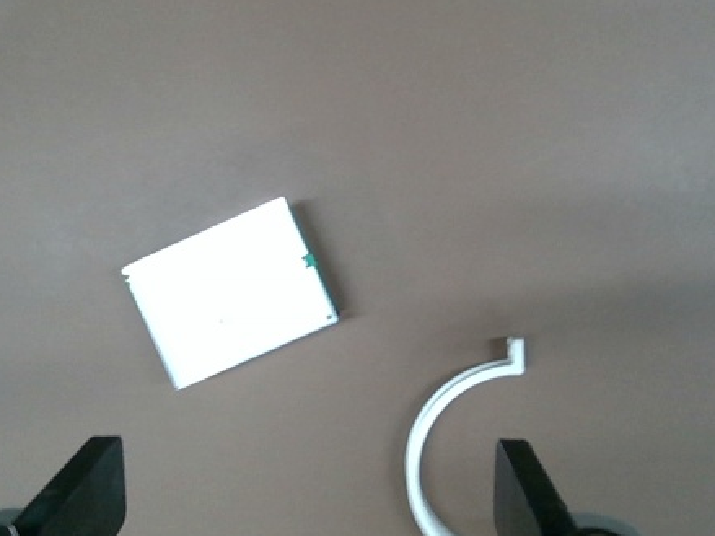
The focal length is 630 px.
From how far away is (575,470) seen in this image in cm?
49.8

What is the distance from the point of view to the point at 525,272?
48.9cm

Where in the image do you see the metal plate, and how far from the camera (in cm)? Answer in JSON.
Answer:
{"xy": [233, 292], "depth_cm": 46.0}

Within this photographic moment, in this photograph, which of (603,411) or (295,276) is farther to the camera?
(603,411)

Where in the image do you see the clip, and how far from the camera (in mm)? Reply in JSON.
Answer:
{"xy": [416, 458], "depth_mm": 479}

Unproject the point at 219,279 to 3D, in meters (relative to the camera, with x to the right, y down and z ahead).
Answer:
(-0.101, 0.008, 0.460)

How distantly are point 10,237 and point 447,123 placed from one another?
36.1cm

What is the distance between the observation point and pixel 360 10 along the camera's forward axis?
47.8cm

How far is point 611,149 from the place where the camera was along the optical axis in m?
0.478

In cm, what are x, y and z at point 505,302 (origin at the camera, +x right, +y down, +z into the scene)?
(11.4, 2.6, 49.1)

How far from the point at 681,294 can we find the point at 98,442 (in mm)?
457

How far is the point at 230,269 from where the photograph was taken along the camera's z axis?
1.506 feet

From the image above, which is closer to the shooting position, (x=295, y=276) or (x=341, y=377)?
(x=295, y=276)

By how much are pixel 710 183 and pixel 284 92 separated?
0.334 metres

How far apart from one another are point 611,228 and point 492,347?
129mm

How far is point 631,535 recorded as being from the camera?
49.9cm

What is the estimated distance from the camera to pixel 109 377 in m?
0.509

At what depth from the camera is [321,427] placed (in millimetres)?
505
